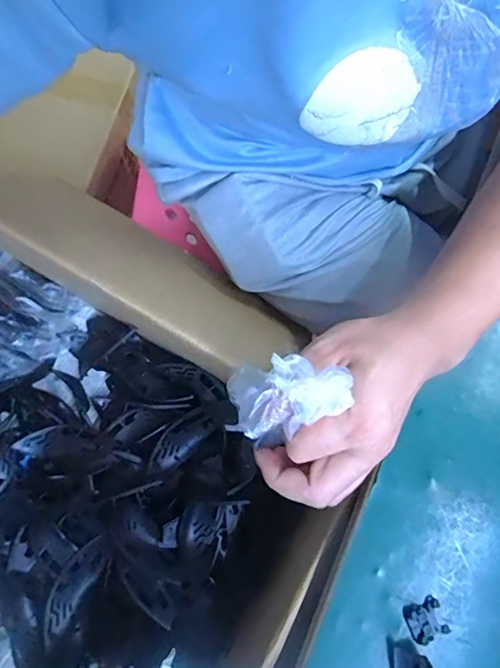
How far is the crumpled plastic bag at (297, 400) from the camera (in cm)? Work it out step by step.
Edge pixels: (226, 429), (352, 374)
Real size ≈ 8.5 cm
Size in the image = sqrt((352 - 226)^2 + (429 - 374)^2) = 137 px
Focal length ≈ 470 px
Distance from the camera = focal length * real size / size in the image = 470 * 8.5 / 137 = 29.2 cm
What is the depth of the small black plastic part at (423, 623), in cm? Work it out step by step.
Edge pixels: (410, 602), (428, 644)
Real size ≈ 3.0 cm
Size in the image = sqrt((428 - 410)^2 + (644 - 602)^2) = 46 px
Distance from the camera = focal length * real size / size in the image = 470 * 3.0 / 46 = 30.7 cm
